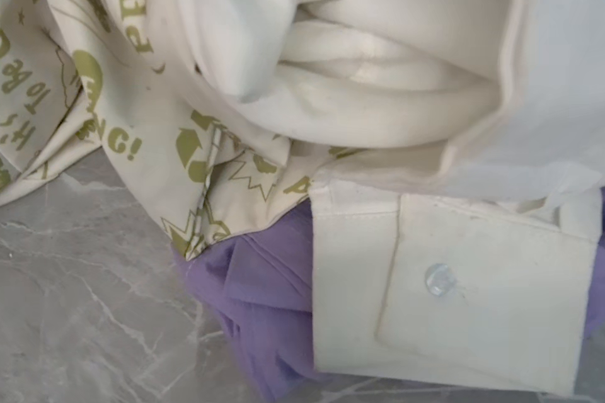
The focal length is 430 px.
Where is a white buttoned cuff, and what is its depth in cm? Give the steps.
Location: (467, 295)
Edges: (312, 284), (588, 293)
Size in the image = √((588 − 312)² + (293 − 284)²) = 276 px
True size ≈ 10.1 cm
Distance from the camera = focal length × true size ÷ size in the image = 430 × 10.1 ÷ 276 = 15.7 cm
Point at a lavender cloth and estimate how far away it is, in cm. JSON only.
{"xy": [258, 307], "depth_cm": 16.7}
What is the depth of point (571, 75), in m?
0.088
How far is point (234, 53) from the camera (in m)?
0.107
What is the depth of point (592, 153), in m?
0.129
